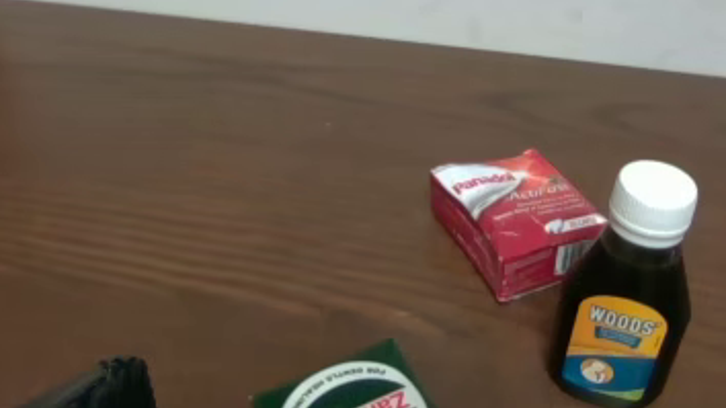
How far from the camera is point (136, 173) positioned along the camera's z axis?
44.2cm

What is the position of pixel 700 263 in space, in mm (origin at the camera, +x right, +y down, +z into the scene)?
(192, 35, 360)

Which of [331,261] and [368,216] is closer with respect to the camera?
[331,261]

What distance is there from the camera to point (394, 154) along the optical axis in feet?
1.498

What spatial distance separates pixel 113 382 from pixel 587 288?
0.206m

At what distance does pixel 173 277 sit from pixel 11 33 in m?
0.385

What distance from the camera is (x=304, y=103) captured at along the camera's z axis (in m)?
0.519

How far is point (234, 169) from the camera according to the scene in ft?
1.459

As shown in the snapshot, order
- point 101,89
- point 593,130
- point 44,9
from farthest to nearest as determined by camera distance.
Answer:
1. point 44,9
2. point 101,89
3. point 593,130

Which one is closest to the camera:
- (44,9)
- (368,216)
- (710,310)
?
(710,310)

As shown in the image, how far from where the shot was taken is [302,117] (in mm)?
498

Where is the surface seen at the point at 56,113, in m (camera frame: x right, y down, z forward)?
(-0.216, -0.066, 0.504)

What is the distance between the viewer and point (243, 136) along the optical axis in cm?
47.9

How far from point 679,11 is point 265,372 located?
1.476 feet

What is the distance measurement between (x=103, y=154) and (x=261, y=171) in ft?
0.347

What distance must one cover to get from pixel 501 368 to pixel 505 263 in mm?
49

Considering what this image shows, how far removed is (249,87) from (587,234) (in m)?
0.309

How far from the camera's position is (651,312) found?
24.7cm

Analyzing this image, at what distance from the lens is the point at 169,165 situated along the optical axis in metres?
0.450

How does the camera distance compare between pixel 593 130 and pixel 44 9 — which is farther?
pixel 44 9

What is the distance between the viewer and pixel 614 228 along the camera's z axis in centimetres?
24.2

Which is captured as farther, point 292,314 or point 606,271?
point 292,314

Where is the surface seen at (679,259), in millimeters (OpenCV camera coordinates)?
(121, 22, 242)
